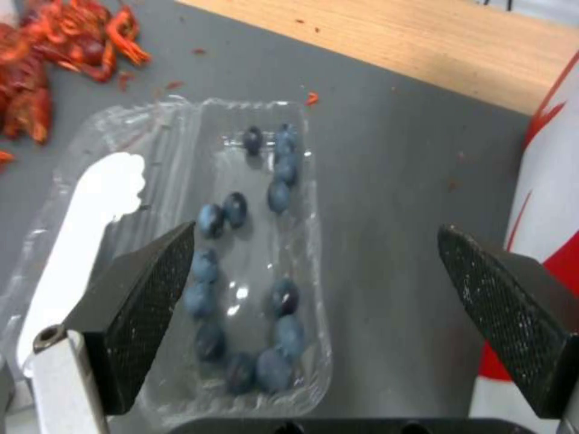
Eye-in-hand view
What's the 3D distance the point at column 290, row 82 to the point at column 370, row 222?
6.8 in
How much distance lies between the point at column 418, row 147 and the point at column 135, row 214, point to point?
10.2 in
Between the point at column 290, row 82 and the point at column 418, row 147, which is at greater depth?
the point at column 290, row 82
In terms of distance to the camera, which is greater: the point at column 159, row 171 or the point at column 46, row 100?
the point at column 46, row 100
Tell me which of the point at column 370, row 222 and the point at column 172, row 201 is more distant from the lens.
the point at column 370, row 222
